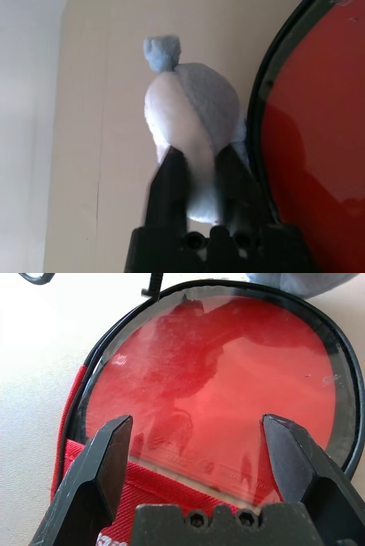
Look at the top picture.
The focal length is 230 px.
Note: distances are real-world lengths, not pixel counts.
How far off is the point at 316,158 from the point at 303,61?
58mm

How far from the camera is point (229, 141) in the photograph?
4.72 inches

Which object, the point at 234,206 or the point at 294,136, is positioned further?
the point at 294,136

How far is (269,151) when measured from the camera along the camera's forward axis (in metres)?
0.145

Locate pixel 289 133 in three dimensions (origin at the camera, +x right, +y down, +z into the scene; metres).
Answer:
(0.064, -0.003, 0.136)

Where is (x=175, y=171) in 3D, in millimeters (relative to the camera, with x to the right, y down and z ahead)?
(-3, 14, 95)

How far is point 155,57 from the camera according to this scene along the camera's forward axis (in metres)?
0.123

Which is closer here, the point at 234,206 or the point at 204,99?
the point at 234,206

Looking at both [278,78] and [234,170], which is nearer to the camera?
[234,170]

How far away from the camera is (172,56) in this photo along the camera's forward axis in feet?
0.408

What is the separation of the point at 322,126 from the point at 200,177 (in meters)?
0.072

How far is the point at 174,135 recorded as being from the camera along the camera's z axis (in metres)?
0.112

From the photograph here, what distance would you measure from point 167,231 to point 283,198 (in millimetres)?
97

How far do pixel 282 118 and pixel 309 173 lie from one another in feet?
0.121

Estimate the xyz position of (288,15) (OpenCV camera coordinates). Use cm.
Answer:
(6.9, -8.1, 14.7)

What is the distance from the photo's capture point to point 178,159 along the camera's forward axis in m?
0.103

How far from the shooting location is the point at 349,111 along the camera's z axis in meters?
0.113

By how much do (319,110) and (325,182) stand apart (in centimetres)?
3.9

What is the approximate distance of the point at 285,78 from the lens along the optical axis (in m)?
0.141

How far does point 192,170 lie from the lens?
4.40 inches

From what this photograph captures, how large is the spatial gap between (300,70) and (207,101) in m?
0.065
